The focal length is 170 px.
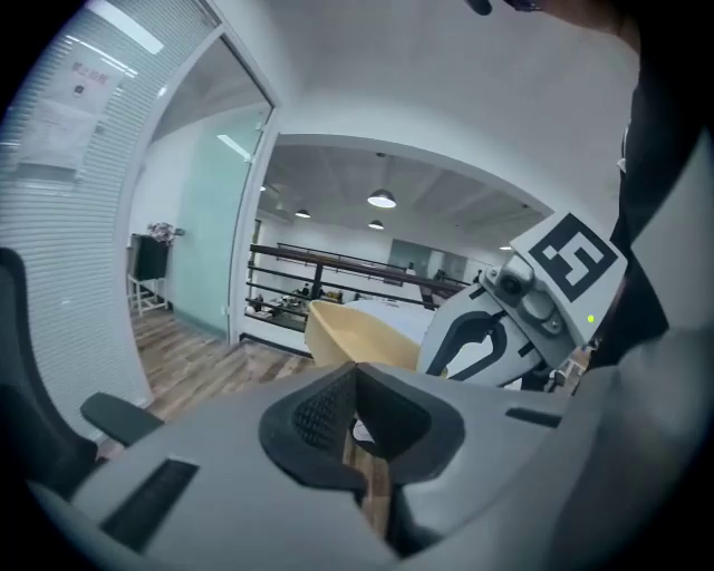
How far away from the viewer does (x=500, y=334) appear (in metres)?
0.117

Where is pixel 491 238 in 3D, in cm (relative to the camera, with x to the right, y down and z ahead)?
(537.7, -176.3, 536.3)

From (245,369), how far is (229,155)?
188.8 cm

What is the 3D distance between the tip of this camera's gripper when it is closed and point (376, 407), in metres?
0.034

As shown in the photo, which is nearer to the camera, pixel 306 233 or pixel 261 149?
pixel 261 149

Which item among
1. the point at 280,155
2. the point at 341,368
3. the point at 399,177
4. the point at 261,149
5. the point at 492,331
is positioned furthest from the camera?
the point at 399,177

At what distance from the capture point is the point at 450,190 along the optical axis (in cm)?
413.5

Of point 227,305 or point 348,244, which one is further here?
point 348,244

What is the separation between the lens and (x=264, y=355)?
4.572 feet

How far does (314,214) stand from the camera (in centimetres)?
643.5

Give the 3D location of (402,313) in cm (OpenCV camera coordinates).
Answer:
(30.8, 20.2, 104.5)

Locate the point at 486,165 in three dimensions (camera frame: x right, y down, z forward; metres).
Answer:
(1.266, -1.125, 1.145)

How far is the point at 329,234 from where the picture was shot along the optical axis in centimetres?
679.1

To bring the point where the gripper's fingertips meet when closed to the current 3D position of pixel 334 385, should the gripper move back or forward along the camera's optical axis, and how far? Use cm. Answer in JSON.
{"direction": "back", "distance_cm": 2.7}

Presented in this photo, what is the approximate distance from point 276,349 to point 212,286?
870mm

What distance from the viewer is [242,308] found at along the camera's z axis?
146.2 cm

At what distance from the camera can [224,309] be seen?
1.307m

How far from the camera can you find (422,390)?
6.5 cm

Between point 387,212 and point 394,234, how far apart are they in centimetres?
93.4

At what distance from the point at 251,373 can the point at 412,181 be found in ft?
18.054

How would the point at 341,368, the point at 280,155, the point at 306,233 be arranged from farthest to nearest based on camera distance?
the point at 306,233 → the point at 280,155 → the point at 341,368

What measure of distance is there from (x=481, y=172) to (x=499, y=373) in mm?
1963

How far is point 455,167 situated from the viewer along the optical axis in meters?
1.318

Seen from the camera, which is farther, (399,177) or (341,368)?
(399,177)

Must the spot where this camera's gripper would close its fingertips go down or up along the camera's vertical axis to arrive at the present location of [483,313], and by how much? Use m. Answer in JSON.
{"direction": "up", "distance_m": 0.025}

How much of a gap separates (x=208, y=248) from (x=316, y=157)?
3.865 meters

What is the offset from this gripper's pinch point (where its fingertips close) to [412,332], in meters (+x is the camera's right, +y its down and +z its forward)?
(0.273, 0.191, 0.660)
